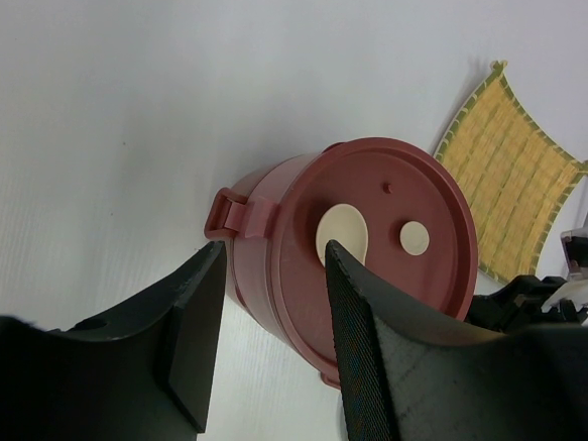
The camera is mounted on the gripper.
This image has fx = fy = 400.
### Before grasping the lid at (398, 188), should you move the gripper right?
Options: Yes | No
Yes

### Robot self-check: advance 10 cm in gripper direction; still short of the lid at (398, 188)?
Options: Yes | No
No

